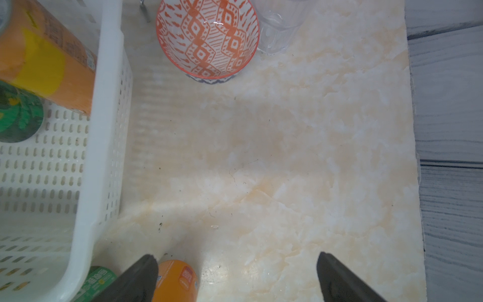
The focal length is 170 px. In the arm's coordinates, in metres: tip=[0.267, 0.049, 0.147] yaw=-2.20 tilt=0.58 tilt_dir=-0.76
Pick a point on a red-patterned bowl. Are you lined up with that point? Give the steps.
Red-patterned bowl: pixel (207, 32)
Going straight down, the gripper lands at: (230, 210)
Gap right in the picture ≈ -0.037 m
Gap up in the picture ≈ 0.226 m
Picture right, in the arm's axes = (cos(yaw), sin(yaw)) = (cos(-2.20), sin(-2.20)) = (-0.589, -0.808)
Picture up, in the arm's axes = (-sin(yaw), cos(yaw)) = (0.808, -0.589)
Move = gap right × picture right + gap up × picture up = -0.037 × (-0.589, -0.808) + 0.226 × (0.808, -0.589) = (0.204, -0.103) m
Goal = tip + move = (0.267, 0.049) + (0.204, -0.103) = (0.471, -0.054) m
Length of the move = √(0.204² + (-0.103)²) = 0.229 m
Lined up (within 0.02 m)? 0.229 ≥ 0.02, so no
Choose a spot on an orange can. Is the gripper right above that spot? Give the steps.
Orange can: pixel (178, 283)
Going straight down, the gripper lands at: (230, 210)
Gap right in the picture ≈ -0.055 m
Gap up in the picture ≈ -0.064 m
Picture right, in the arm's axes = (cos(yaw), sin(yaw)) = (cos(-2.20), sin(-2.20)) = (-0.589, -0.808)
Picture up, in the arm's axes = (-sin(yaw), cos(yaw)) = (0.808, -0.589)
Move = gap right × picture right + gap up × picture up = -0.055 × (-0.589, -0.808) + (-0.064) × (0.808, -0.589) = (-0.019, 0.082) m
Goal = tip + move = (0.267, 0.049) + (-0.019, 0.082) = (0.248, 0.131) m
Length of the move = √((-0.019)² + 0.082²) = 0.084 m
Lined up (within 0.02 m)? 0.084 ≥ 0.02, so no
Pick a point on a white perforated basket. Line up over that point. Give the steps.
White perforated basket: pixel (61, 170)
Going straight down, the gripper lands at: (230, 210)
Gap right in the picture ≈ -0.212 m
Gap up in the picture ≈ 0.047 m
Picture right, in the arm's axes = (cos(yaw), sin(yaw)) = (cos(-2.20), sin(-2.20)) = (-0.589, -0.808)
Picture up, in the arm's axes = (-sin(yaw), cos(yaw)) = (0.808, -0.589)
Move = gap right × picture right + gap up × picture up = -0.212 × (-0.589, -0.808) + 0.047 × (0.808, -0.589) = (0.163, 0.144) m
Goal = tip + move = (0.267, 0.049) + (0.163, 0.144) = (0.430, 0.193) m
Length of the move = √(0.163² + 0.144²) = 0.217 m
Already lined up (within 0.02 m)? 0.217 ≥ 0.02, so no
